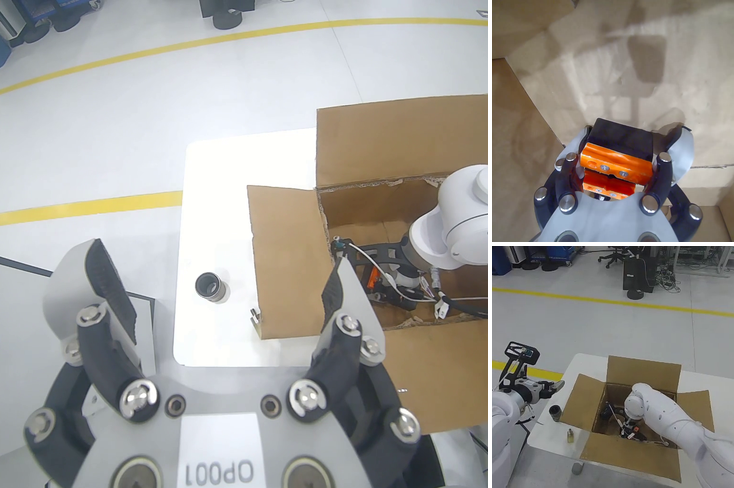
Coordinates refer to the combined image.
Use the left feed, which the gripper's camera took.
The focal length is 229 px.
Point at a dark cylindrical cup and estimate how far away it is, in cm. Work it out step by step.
Pixel: (209, 285)
Edge pixels: (202, 297), (220, 278)
Apparent size = sqrt((220 - 202)^2 + (297 - 278)^2) = 26 px
Physical size ≈ 4.8 cm
Depth = focal length * physical size / apparent size = 229 * 4.8 / 26 = 42.3 cm
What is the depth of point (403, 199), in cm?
43.2
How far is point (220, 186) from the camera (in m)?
0.597
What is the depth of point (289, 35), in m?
1.714
